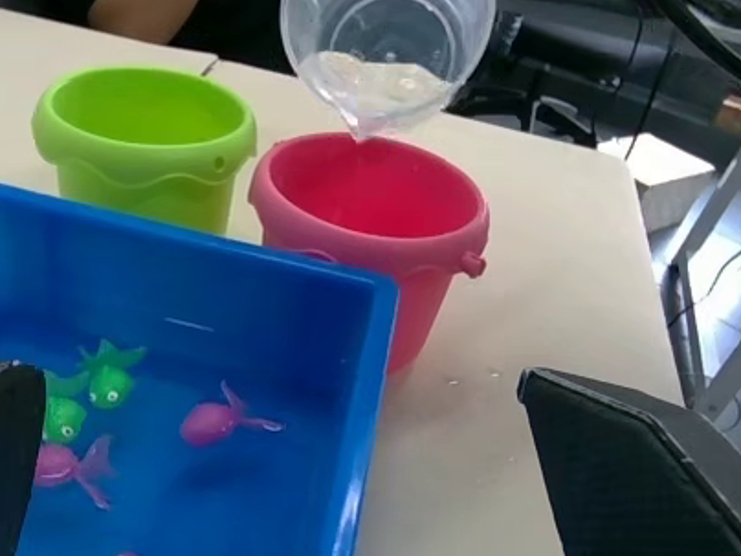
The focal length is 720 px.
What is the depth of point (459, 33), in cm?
34.6
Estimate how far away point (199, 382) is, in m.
0.33
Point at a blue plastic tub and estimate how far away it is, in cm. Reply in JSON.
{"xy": [243, 523], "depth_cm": 27.5}
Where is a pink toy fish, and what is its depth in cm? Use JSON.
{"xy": [210, 422], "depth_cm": 30.8}
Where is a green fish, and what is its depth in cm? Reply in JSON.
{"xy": [105, 371], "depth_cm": 32.3}
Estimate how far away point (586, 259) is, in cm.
51.2
